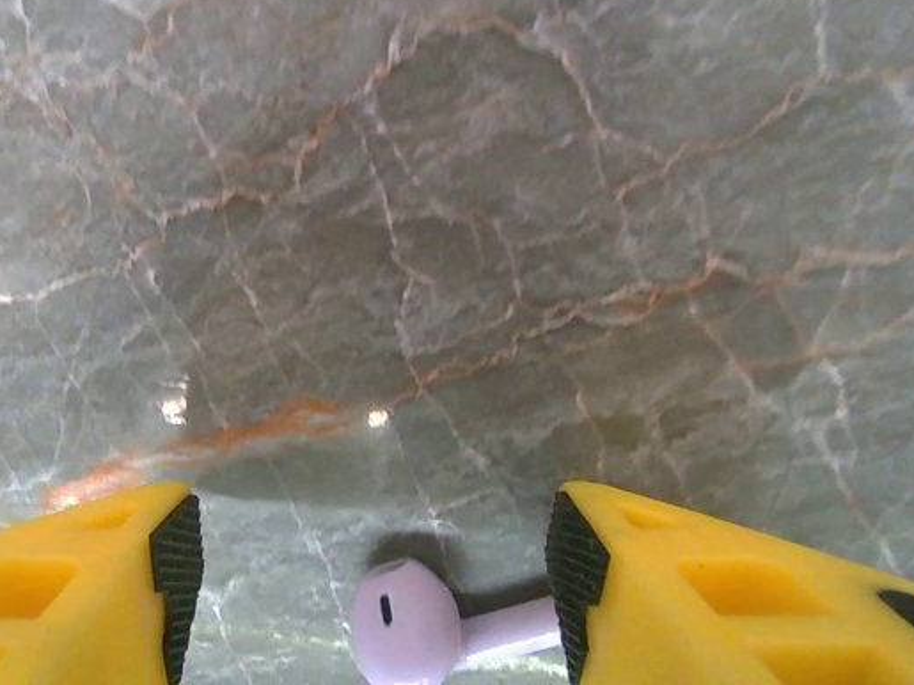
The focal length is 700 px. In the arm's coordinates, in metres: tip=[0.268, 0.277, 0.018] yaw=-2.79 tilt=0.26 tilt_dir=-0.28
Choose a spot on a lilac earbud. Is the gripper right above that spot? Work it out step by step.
Lilac earbud: pixel (410, 639)
Where the gripper would land: (380, 499)
Offset right in the picture ~ 0.006 m
Offset up in the picture ~ -0.018 m
Picture right, in the arm's axes = (cos(yaw), sin(yaw)) = (cos(-2.79), sin(-2.79)) = (-0.939, -0.344)
Picture up, in the arm's axes = (-sin(yaw), cos(yaw)) = (0.344, -0.939)
Move = offset right * picture right + offset up * picture up = 0.006 * (-0.939, -0.344) + (-0.018) * (0.344, -0.939) = (-0.012, 0.015) m
Target = tip + move = (0.268, 0.277) + (-0.012, 0.015) = (0.256, 0.292) m
Distance to move = sqrt((-0.012)**2 + 0.015**2) = 0.019 m
Lined up (within 0.02 m)? 0.019 < 0.02, so yes
